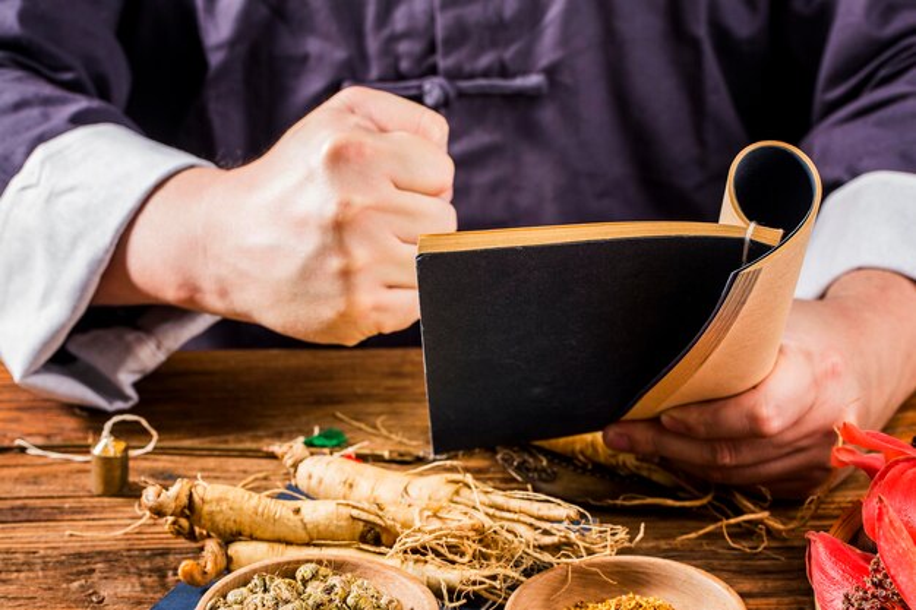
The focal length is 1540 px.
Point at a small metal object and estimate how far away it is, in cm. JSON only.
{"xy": [110, 467], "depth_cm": 63.2}
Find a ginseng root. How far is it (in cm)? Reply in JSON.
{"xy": [463, 514], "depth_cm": 60.3}
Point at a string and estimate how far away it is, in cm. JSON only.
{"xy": [104, 435], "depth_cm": 64.7}
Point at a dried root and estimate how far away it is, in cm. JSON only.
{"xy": [417, 568], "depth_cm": 57.6}
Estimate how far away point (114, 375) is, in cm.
75.0
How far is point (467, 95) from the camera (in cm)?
86.8
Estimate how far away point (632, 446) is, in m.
0.655
